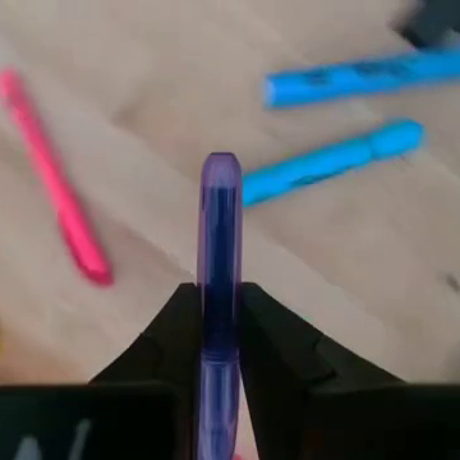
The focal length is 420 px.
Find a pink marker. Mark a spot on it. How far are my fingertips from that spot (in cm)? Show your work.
Where the fingertips would meet: at (221, 306), depth ≈ 11.0 cm
Pink marker: at (76, 230), depth ≈ 25.1 cm
Ahead = object depth − fingertip depth = 25.1 − 11.0 = 14.1 cm
Right of the fingertips ≈ -7.5 cm
Down from the fingertips ≈ -2.1 cm
Total distance = √(ahead² + right² + down²) = √(14.1² + (-7.5)² + (-2.1)²) = 16.1 cm
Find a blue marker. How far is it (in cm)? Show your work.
Pixel: (321, 83)
Opposite edges: (381, 59), (386, 90)
Size in pixels = √((386 − 381)² + (90 − 59)²) = 31 px
Physical size ≈ 1.7 cm
Distance from the camera = focal length × physical size / size in pixels = 420 × 1.7 / 31 = 23.0 cm
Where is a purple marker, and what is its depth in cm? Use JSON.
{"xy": [219, 249], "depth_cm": 9.8}
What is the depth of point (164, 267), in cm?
25.6
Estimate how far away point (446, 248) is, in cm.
24.6
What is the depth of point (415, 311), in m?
0.254
